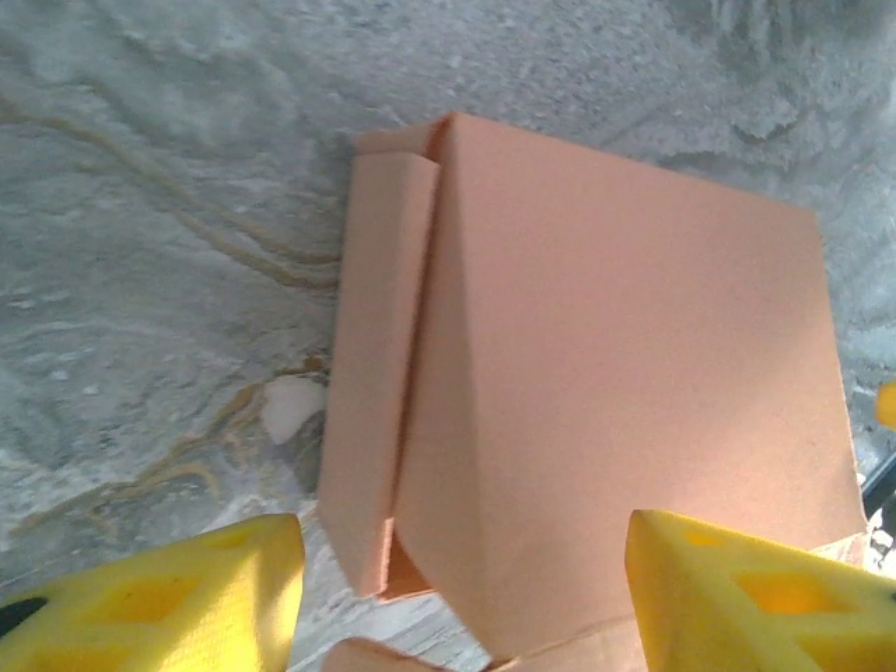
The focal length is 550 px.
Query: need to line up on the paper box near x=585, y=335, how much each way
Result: Right by 2.6 centimetres and up by 2.1 centimetres.
